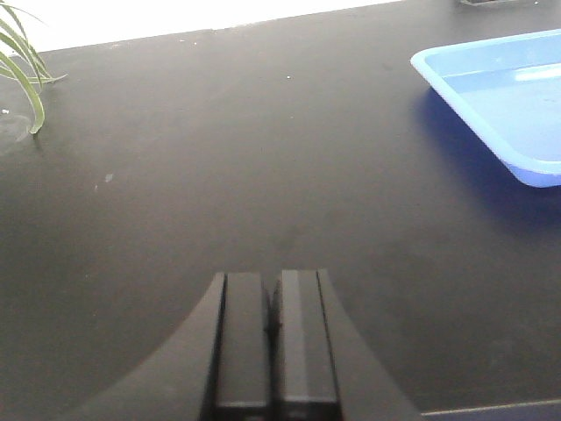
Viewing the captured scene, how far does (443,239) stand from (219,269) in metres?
0.15

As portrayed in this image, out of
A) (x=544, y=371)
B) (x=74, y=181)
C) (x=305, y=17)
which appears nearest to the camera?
(x=544, y=371)

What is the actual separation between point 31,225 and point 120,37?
0.55m

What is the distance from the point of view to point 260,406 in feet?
0.24

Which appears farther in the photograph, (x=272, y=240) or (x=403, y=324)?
(x=272, y=240)

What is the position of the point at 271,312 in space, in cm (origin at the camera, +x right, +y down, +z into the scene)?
(0.0, 2.6, 9.5)

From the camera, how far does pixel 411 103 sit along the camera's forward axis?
45.9cm

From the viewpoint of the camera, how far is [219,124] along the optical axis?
48.8 cm

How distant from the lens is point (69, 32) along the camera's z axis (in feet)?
2.67

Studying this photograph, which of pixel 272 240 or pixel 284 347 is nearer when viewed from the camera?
pixel 284 347

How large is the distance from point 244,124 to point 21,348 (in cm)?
29.7

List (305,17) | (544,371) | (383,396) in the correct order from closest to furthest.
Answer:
(383,396)
(544,371)
(305,17)

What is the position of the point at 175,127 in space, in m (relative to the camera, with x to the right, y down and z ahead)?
(-0.109, -0.074, 0.497)

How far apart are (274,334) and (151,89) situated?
570 millimetres

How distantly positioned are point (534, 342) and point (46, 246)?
13.48 inches

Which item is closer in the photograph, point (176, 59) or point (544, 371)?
point (544, 371)

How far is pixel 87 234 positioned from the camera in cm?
35.6

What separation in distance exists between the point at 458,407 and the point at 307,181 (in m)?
0.21

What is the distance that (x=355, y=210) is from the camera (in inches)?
13.12

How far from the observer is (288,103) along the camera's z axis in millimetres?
507

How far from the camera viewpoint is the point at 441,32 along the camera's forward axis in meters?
0.63

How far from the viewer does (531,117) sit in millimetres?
398

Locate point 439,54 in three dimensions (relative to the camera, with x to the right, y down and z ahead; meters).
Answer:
(0.186, -0.151, 0.479)
